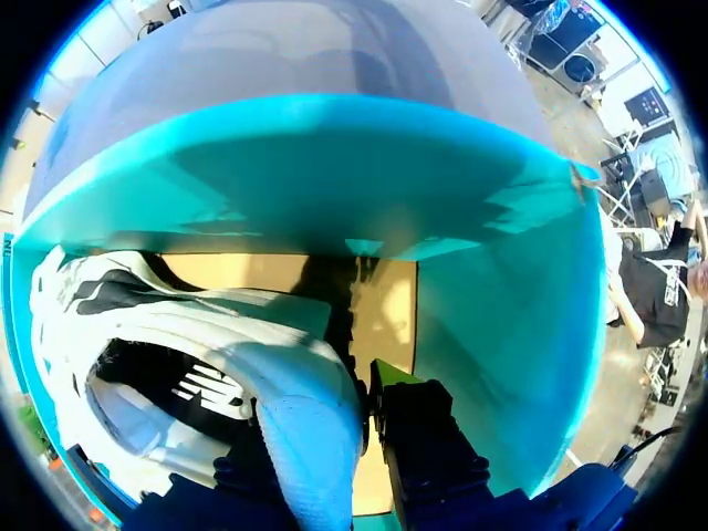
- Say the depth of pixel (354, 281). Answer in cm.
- About 16.2 cm
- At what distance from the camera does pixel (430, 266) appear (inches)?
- About 5.7 in
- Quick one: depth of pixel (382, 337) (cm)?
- About 16.2 cm
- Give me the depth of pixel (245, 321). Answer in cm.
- About 7.9 cm
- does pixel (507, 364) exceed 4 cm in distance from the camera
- Yes
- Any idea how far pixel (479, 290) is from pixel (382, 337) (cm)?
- About 8.9 cm
